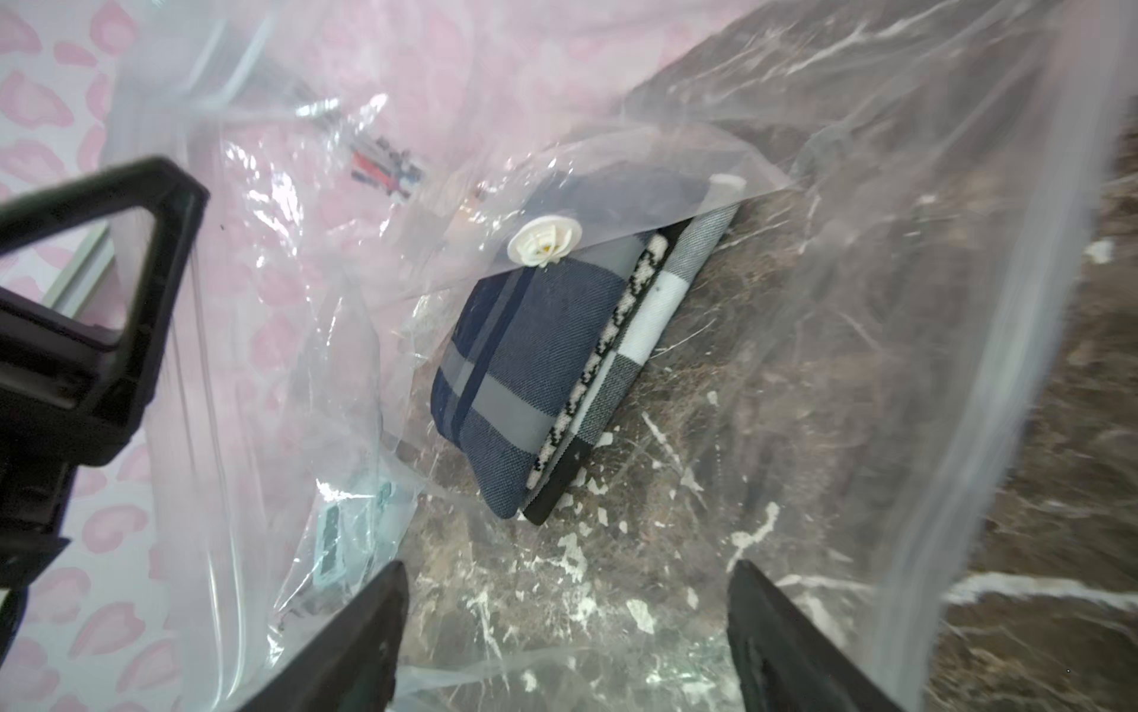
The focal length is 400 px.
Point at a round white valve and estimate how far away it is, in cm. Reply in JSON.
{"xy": [545, 242], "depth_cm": 29.0}
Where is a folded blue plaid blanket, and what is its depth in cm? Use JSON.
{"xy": [541, 371], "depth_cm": 31.4}
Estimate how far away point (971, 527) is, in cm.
18.0
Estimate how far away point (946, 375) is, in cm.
20.5
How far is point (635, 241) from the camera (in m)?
0.31
